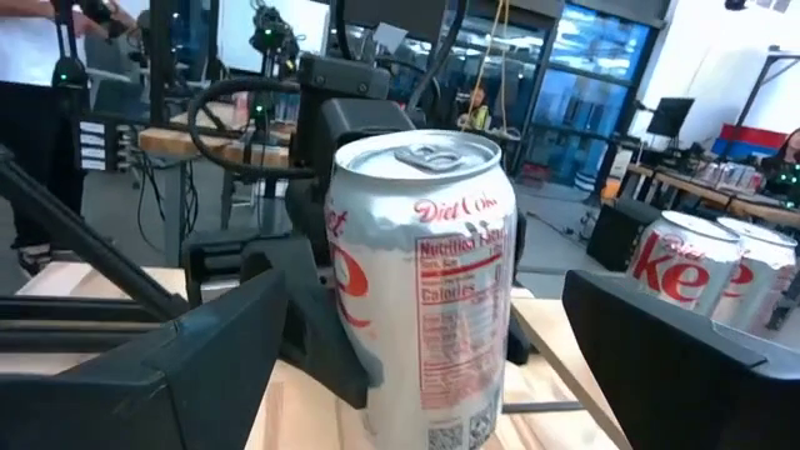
From the gripper's perspective, how far above or below its aim is the silver-and-red can at (x=420, y=205)? Tell me briefly. Answer: 0.019 m up in the tool frame.
From the gripper's perspective, how far above or below its aim is the Coke can at (x=756, y=288)? Tell me briefly. Answer: 0.105 m down in the tool frame.
From the gripper's perspective, how far above or below its aim is the lid at (x=420, y=154)? Tell me briefly. Answer: 0.029 m up in the tool frame.
